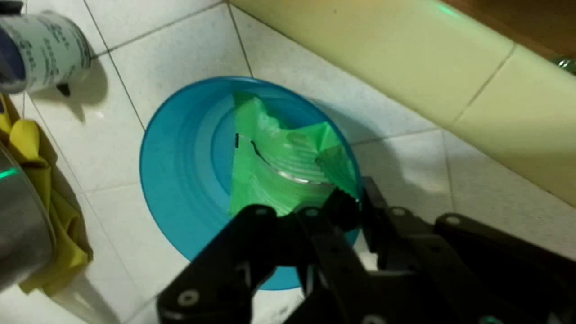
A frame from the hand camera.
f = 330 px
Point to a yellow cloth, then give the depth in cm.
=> (54, 216), 32.9 centimetres
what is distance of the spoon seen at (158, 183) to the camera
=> I don't see any spoon in this image.
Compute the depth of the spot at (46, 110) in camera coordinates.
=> 29.0 centimetres
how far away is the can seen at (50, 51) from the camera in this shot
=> 22.2 centimetres
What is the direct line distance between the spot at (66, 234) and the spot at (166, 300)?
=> 32.4 centimetres
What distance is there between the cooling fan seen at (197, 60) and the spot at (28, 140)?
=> I don't see a cooling fan.
